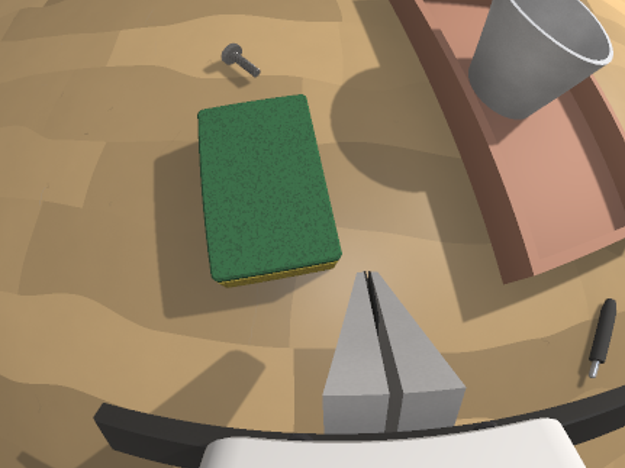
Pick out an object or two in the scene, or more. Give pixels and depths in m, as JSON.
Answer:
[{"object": "sponge", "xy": [264, 193], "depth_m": 0.152}, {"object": "tray", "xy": [541, 151], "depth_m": 0.196}, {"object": "plug", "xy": [602, 336], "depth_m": 0.157}, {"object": "bolt", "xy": [234, 57], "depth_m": 0.194}, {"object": "cup", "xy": [527, 54], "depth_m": 0.143}]

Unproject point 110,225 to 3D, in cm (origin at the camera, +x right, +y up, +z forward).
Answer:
(-11.1, 0.3, 17.1)

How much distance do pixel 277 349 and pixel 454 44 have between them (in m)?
0.237

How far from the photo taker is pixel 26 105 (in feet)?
0.623

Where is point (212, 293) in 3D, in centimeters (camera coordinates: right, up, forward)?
(-4.9, -2.9, 16.5)

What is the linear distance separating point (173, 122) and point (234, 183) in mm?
75

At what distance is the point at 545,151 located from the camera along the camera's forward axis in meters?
0.196

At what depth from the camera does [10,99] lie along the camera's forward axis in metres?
0.191

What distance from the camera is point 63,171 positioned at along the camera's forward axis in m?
0.178

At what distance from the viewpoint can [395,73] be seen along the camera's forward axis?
20.8cm

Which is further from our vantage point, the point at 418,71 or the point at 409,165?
the point at 418,71

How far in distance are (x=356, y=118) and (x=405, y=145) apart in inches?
1.31

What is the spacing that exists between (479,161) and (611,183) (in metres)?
0.135

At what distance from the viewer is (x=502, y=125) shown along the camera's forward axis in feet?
0.653

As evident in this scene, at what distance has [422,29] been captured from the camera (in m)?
0.196

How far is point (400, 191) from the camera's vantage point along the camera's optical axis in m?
0.185
